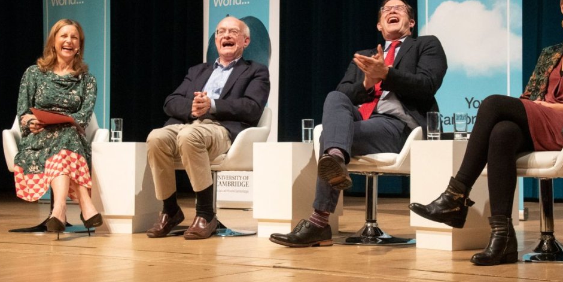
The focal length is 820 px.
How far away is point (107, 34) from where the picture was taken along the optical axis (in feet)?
22.5

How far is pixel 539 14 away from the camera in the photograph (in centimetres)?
659

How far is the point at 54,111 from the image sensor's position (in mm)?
4124

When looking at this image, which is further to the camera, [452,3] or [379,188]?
[379,188]

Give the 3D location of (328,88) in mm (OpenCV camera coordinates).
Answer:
(424, -473, 7352)

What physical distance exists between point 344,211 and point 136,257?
280 centimetres

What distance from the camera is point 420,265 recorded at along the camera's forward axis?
2835 mm

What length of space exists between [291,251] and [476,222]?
78 centimetres

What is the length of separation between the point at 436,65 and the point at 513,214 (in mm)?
1082

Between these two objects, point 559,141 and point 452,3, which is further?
point 452,3

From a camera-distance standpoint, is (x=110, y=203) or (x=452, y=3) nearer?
(x=110, y=203)

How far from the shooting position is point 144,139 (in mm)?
8349

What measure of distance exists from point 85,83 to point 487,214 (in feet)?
6.92

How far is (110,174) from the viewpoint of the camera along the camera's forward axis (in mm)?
4081

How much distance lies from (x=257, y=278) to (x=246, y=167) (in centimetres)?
153

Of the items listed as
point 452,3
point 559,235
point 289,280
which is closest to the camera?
point 289,280

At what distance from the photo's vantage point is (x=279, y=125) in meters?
7.53

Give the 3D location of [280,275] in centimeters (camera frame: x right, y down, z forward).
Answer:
(0, 42, 257)

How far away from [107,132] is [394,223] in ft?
5.61

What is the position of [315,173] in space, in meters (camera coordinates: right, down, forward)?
(0.16, 0.15, 3.90)

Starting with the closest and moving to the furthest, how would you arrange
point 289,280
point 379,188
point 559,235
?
1. point 289,280
2. point 559,235
3. point 379,188

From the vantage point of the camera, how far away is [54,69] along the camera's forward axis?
424 cm

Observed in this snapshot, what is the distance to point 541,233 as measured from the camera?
9.86ft
